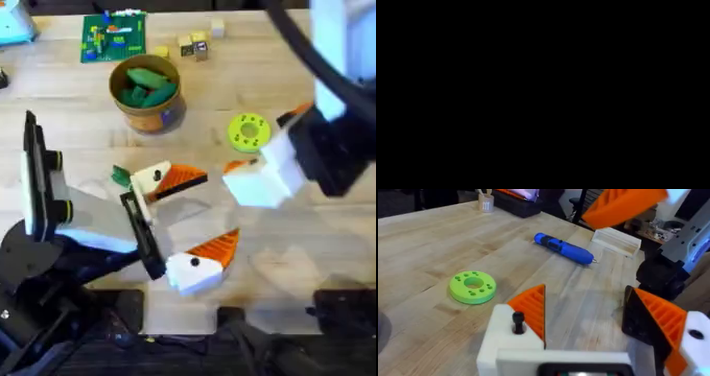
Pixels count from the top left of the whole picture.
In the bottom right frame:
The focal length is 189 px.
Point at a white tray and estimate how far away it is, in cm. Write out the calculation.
Position in the image: (616, 241)
Endpoints: (594, 232), (638, 250)
Size in pixels = sqrt((638 - 594)**2 + (250 - 232)**2) = 48 px
Real size ~ 18.6 cm
Distance = focal length * real size / size in pixels = 189 * 18.6 / 48 = 73.2 cm
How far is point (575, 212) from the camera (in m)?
1.74
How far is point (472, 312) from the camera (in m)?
0.35
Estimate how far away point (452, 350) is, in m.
0.28
